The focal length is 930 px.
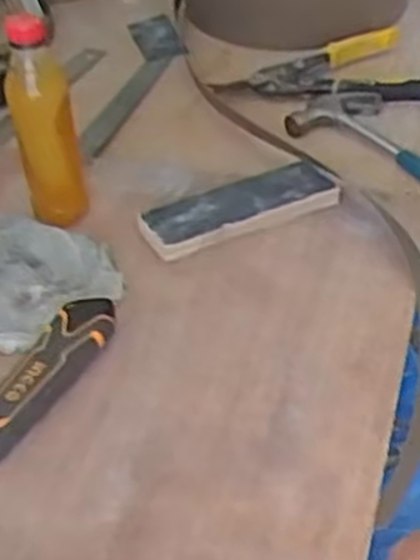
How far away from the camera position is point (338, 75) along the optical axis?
1.048 m

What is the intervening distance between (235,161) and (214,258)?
6.70 inches

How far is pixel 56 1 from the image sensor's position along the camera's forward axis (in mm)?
1282

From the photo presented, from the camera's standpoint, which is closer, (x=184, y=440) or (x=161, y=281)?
(x=184, y=440)

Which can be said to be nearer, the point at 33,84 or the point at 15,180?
the point at 33,84

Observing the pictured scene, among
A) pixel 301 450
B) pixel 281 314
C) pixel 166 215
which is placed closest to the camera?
pixel 301 450

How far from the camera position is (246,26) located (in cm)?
139.6

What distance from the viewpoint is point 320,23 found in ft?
4.702

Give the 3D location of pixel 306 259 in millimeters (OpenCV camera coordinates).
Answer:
(85, -18, 812)

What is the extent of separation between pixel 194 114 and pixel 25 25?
0.878ft

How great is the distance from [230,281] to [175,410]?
15.8cm

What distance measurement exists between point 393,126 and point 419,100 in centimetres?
4.9

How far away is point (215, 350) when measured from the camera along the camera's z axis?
0.725 metres

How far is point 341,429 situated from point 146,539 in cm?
15.6

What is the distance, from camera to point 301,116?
3.268 feet

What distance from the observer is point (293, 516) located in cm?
59.0

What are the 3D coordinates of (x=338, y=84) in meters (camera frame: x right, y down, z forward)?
(0.140, -0.211, 1.032)

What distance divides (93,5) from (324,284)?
0.643 metres

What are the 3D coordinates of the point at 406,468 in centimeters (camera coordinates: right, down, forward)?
(15.4, 14.7, 70.9)

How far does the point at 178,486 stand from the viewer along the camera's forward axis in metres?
0.614

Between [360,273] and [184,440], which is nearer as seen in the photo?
[184,440]

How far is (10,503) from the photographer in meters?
0.609

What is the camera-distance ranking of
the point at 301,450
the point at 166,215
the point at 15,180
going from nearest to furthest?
1. the point at 301,450
2. the point at 166,215
3. the point at 15,180
